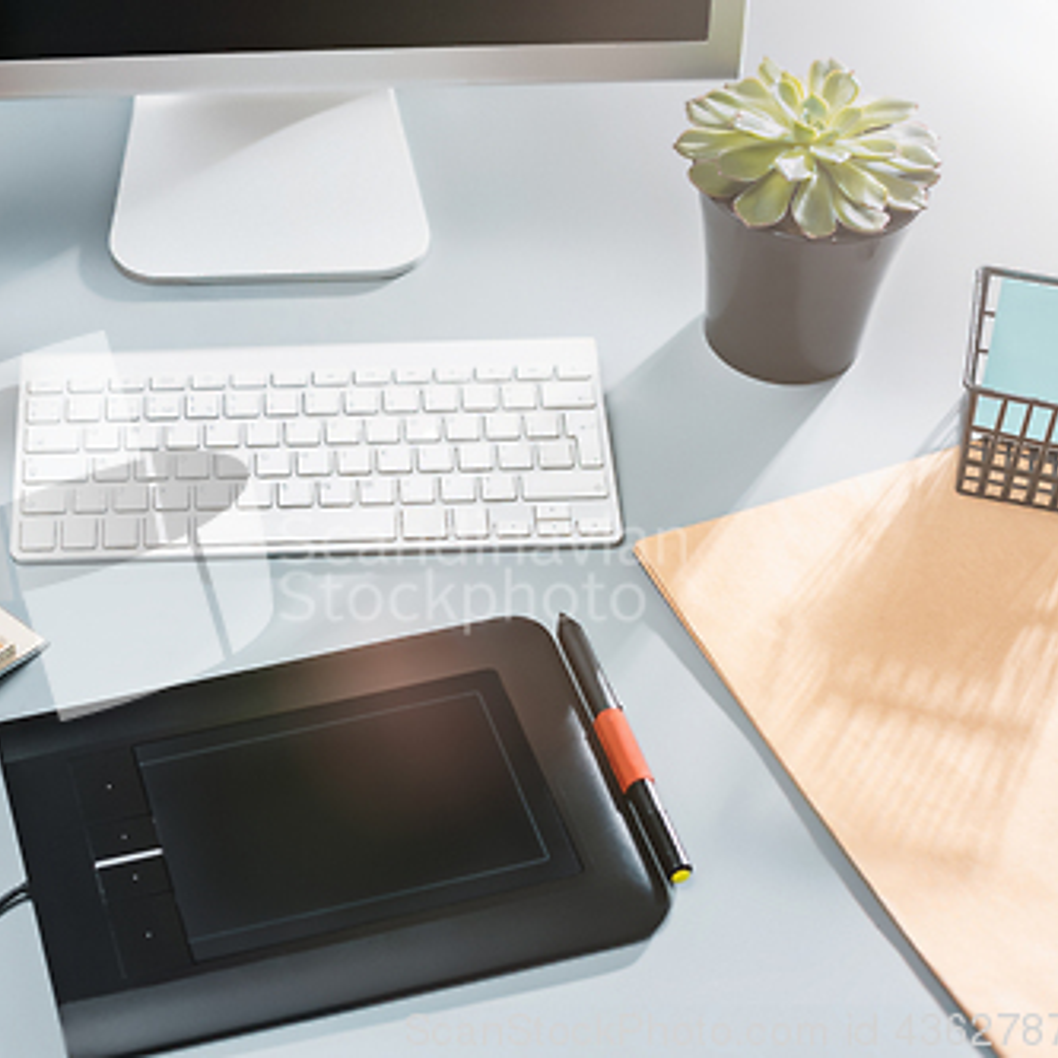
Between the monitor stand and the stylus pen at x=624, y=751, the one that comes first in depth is the stylus pen.
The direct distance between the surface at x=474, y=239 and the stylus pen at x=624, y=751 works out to 33 cm.
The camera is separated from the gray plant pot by 95 cm.
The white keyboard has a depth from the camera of 94 cm.
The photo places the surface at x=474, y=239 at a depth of 106 cm.
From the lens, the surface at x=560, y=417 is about 95 cm away.
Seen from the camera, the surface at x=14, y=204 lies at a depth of 108 cm.
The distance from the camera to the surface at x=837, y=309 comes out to 95 cm.
